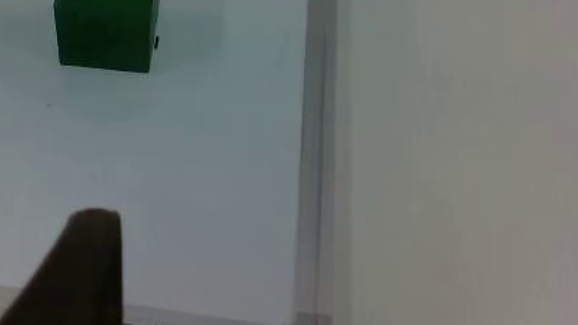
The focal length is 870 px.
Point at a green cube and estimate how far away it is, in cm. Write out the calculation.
Location: (110, 4)
Edges: (55, 0), (157, 9)
Apparent span = sqrt((157 - 55)**2 + (9 - 0)**2) = 102 px
Actual span ~ 5.1 cm
Depth = focal length * actual span / apparent span = 870 * 5.1 / 102 = 43.5 cm
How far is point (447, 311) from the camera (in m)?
0.389
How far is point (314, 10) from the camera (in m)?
0.498
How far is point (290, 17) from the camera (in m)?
0.493
